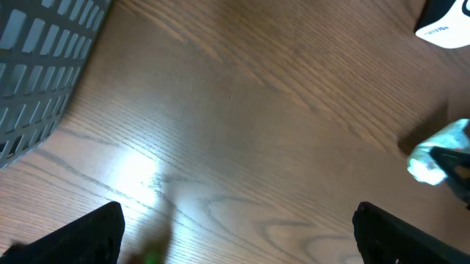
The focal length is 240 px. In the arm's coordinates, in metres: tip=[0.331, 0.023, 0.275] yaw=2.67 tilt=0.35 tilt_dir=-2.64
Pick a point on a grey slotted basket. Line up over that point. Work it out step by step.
Grey slotted basket: pixel (49, 28)
Spot straight below the gripper: (199, 123)
Offset right in the image ≈ -0.126 m
Offset up in the image ≈ 0.100 m
Image right, in the arm's axes = (cos(yaw), sin(yaw)) = (cos(2.67), sin(2.67)) = (-0.891, 0.454)
Image up, in the arm's axes = (-sin(yaw), cos(yaw)) = (-0.454, -0.891)
Move = offset right * image right + offset up * image up = -0.126 * (-0.891, 0.454) + 0.100 * (-0.454, -0.891) = (0.067, -0.146) m
Goal = tip + move = (0.331, 0.023) + (0.067, -0.146) = (0.398, -0.123) m
Length of the move = sqrt(0.067^2 + (-0.146)^2) = 0.161 m
Lined up before the move (within 0.02 m)? 0.161 >= 0.02, so no
